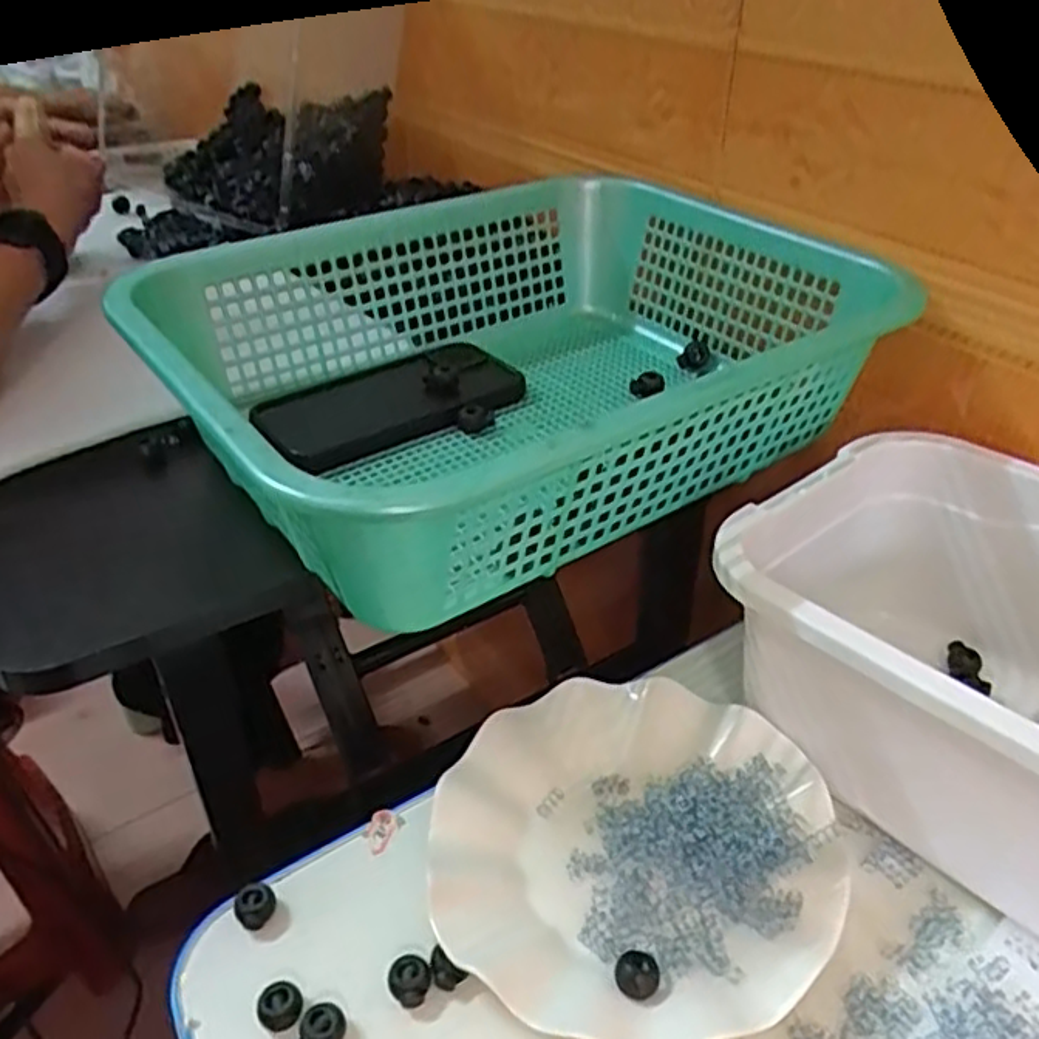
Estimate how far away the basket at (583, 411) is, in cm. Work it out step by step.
Endpoints: (202, 442), (923, 288)
Actual size ≈ 43.6 cm
Apparent size = √((923 − 202)² + (442 − 288)²) = 737 px
Focal length ≈ 870 px
Distance from the camera = focal length × actual size / apparent size = 870 × 43.6 / 737 = 51.5 cm
